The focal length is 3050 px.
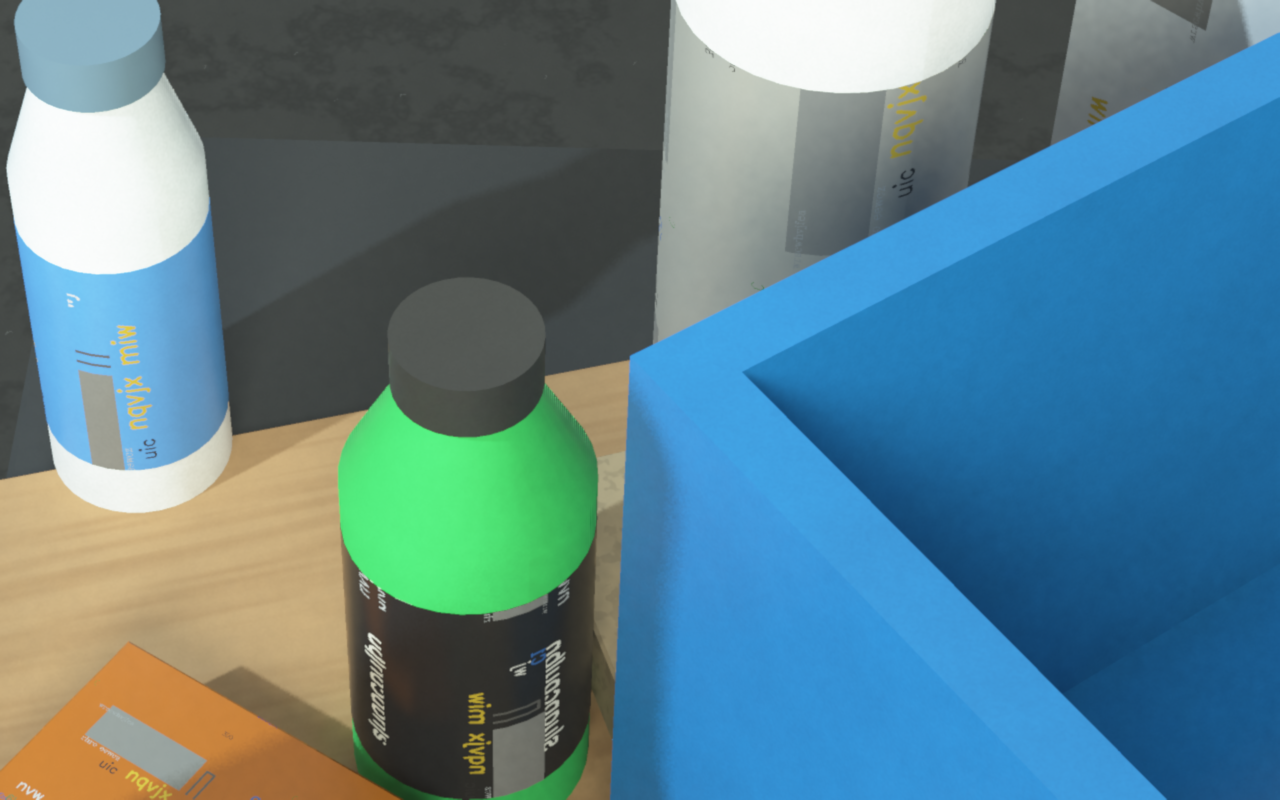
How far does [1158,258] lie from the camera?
23.06 inches

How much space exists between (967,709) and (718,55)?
205 millimetres

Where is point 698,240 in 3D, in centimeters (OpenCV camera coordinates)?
(1.3, -3.6, 68.0)

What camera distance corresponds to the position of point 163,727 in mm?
643

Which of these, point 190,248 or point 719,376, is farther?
point 190,248

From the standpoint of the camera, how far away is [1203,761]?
67.6 cm

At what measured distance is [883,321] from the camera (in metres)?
0.539

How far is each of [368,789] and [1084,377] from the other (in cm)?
17.1

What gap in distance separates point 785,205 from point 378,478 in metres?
0.118

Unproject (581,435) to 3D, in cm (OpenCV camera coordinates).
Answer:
(-1.2, 0.7, 60.9)

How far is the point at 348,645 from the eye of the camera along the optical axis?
2.102ft

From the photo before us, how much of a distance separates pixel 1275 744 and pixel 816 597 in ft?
0.702

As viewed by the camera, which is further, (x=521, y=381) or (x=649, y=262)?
(x=649, y=262)

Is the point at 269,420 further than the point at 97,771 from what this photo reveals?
Yes

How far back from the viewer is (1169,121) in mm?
569

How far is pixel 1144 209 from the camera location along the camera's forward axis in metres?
0.570

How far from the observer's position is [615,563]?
0.682 meters
